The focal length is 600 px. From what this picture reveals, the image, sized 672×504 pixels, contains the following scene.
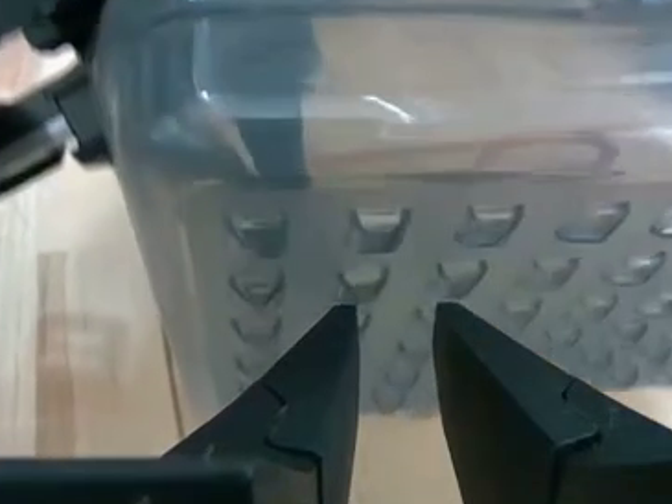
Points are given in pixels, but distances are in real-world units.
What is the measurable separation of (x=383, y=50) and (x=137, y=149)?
4.9 centimetres

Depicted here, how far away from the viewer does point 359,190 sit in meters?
0.11

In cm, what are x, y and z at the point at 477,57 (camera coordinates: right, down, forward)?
(2.7, -3.7, 11.3)

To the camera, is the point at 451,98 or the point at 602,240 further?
the point at 602,240

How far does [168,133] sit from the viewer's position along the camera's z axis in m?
0.10

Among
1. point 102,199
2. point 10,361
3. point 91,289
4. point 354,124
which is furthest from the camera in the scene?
point 102,199

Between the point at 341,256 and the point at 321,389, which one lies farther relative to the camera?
the point at 341,256

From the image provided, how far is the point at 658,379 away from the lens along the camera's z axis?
0.573 ft

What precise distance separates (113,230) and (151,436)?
0.326 ft

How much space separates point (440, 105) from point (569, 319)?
0.234 feet

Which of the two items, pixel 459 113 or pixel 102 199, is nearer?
pixel 459 113

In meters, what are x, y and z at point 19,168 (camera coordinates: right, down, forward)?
(-0.096, -0.026, 0.183)

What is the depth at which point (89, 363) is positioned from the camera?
216mm

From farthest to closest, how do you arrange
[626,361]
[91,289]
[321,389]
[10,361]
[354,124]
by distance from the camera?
[91,289], [10,361], [626,361], [354,124], [321,389]

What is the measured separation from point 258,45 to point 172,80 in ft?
0.06

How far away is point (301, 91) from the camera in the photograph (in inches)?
4.15

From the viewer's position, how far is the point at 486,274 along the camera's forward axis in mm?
132

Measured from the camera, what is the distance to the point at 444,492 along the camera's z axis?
193mm

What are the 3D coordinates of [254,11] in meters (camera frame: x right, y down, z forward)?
(-0.015, -0.046, 0.113)

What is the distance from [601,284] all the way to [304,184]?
7.9 cm

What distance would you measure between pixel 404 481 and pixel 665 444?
143 millimetres

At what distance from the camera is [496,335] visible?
0.09 m

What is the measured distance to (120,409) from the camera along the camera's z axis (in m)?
0.20
